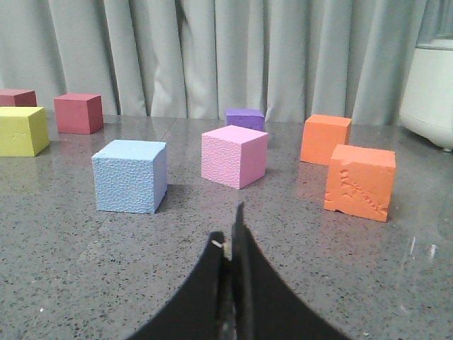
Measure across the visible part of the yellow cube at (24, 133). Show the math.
Real span ≈ 7.4 cm
Opposite edges: (24, 107), (24, 156)
Span in the image = 156 − 107 = 49 px
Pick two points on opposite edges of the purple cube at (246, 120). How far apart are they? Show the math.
Real span ≈ 5.9 cm
Opposite edges: (226, 120), (263, 120)
Span in the image = 263 − 226 = 37 px
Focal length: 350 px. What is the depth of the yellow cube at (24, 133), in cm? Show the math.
Distance from the camera = focal length × real span ÷ span in the image = 350 × 7.4 ÷ 49 = 52.9 cm
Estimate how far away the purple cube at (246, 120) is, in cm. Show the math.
Distance from the camera = focal length × real span ÷ span in the image = 350 × 5.9 ÷ 37 = 55.8 cm
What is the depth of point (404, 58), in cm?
71.8
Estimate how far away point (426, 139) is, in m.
0.67
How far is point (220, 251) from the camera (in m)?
0.10
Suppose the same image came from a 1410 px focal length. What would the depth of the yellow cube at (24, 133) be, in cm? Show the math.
Distance from the camera = focal length × real span ÷ span in the image = 1410 × 7.4 ÷ 49 = 212.9 cm
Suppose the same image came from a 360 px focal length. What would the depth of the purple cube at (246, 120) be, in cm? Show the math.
Distance from the camera = focal length × real span ÷ span in the image = 360 × 5.9 ÷ 37 = 57.4 cm
